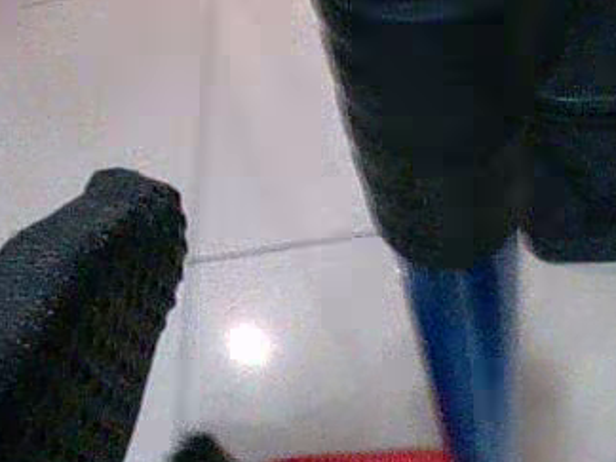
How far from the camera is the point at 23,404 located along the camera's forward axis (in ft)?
0.22

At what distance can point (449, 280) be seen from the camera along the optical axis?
10.4 cm

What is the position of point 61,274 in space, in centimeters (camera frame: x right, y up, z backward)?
(-2.3, -0.4, -7.7)

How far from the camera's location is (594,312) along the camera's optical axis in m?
0.74

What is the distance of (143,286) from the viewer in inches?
3.59

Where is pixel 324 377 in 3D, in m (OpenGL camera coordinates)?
(0.019, -0.143, -0.787)

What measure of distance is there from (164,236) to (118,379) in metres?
0.02

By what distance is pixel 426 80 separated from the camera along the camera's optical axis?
0.227ft

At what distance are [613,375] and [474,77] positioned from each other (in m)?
0.71

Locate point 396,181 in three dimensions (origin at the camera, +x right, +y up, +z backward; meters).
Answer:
(0.010, 0.005, -0.085)

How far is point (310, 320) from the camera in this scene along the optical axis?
822 mm

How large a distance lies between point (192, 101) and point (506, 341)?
93.7 centimetres

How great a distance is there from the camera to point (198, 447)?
2.489ft

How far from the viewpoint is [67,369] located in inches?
2.93

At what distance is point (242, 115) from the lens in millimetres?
994

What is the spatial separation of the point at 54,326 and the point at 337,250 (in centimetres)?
78.6
